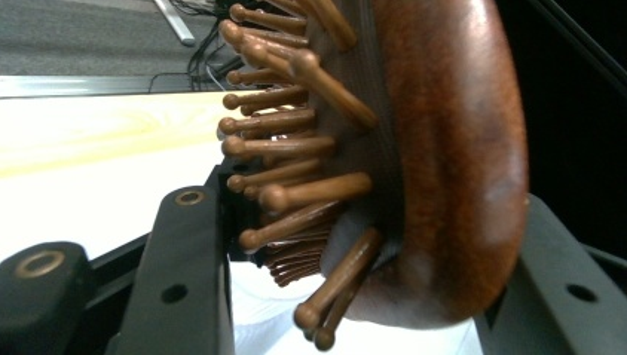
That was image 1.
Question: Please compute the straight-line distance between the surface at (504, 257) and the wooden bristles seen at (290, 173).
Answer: 2 inches

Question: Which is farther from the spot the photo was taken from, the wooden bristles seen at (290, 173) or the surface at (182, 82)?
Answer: the surface at (182, 82)

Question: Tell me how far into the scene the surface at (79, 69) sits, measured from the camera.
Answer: 44 inches

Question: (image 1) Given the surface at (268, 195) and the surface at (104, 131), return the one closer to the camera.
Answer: the surface at (268, 195)

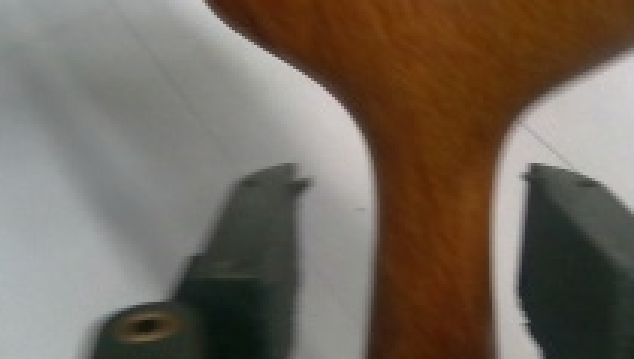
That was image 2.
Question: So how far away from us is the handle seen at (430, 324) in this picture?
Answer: 3 inches

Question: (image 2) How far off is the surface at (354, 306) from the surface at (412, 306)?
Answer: 5 inches

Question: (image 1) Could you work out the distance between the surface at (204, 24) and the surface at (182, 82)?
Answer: 19 inches

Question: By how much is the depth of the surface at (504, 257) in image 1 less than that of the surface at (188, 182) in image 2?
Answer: 7 inches

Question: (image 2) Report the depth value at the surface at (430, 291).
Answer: 3 inches

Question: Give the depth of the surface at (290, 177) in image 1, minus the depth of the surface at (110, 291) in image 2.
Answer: -5 inches

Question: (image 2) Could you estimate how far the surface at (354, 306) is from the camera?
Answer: 8 inches

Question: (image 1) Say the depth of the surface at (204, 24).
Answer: 66 inches

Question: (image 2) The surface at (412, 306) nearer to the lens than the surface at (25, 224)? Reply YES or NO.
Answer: YES

